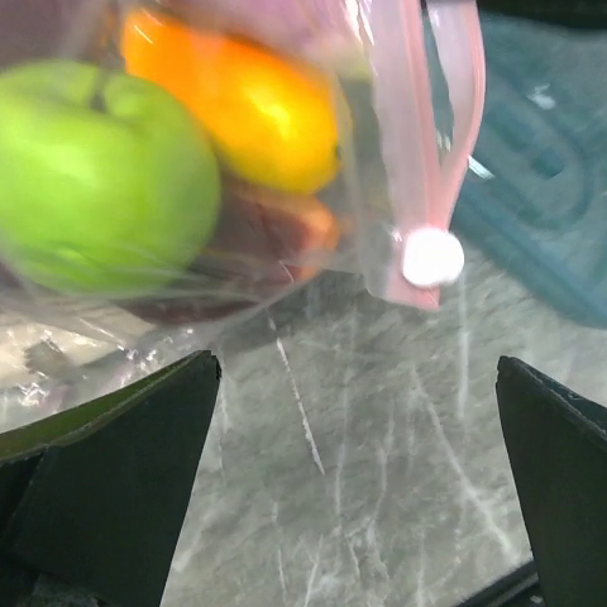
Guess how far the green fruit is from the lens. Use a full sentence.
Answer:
The range from the camera to the green fruit is 6.0 inches.
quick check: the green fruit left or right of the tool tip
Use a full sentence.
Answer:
To bring the tool in line with the green fruit, nudge it left.
